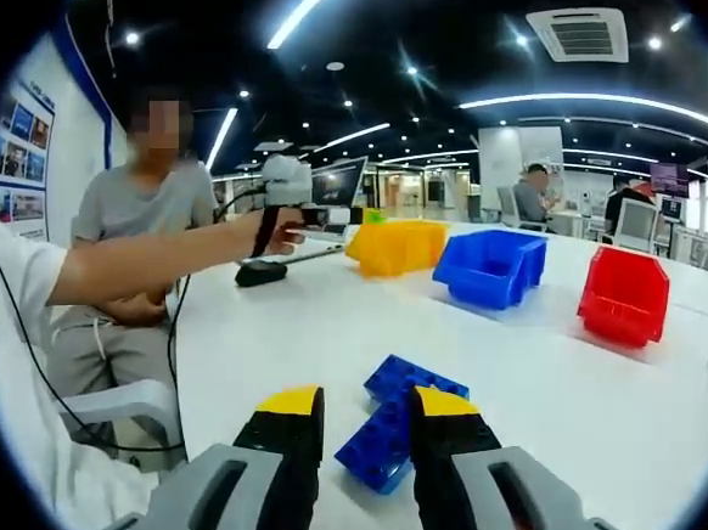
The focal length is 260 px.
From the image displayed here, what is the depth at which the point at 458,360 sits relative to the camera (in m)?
0.201

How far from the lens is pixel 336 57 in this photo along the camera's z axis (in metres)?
2.302

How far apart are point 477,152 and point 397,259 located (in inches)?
207.47

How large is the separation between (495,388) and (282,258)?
0.524 meters

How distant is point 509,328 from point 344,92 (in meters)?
4.026

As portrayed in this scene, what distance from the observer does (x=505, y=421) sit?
12.5cm

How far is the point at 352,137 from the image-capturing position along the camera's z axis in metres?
4.875

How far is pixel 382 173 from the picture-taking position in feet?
15.349

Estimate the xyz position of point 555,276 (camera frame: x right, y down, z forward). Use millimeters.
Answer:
(368, 20, 364)

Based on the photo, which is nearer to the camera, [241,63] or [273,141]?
[241,63]

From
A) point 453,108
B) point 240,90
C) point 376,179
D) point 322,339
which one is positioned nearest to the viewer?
point 322,339

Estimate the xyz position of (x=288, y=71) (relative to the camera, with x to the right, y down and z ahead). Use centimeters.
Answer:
(-86.1, -247.1, 250.2)

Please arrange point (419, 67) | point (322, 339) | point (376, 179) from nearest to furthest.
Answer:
point (322, 339) → point (419, 67) → point (376, 179)

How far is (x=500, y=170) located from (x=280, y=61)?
13.762 feet

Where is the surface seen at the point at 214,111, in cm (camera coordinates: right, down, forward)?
(-223.5, -243.2, 308.0)

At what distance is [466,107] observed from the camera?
11.273ft

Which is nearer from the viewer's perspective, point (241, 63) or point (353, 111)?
point (241, 63)

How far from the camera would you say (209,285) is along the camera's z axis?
45.4 cm

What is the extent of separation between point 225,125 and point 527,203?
461.9cm

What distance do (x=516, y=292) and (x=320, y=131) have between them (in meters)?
5.209

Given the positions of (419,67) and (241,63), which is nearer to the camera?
(241,63)

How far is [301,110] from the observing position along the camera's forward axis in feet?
12.100

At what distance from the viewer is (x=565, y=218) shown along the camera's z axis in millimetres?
2228
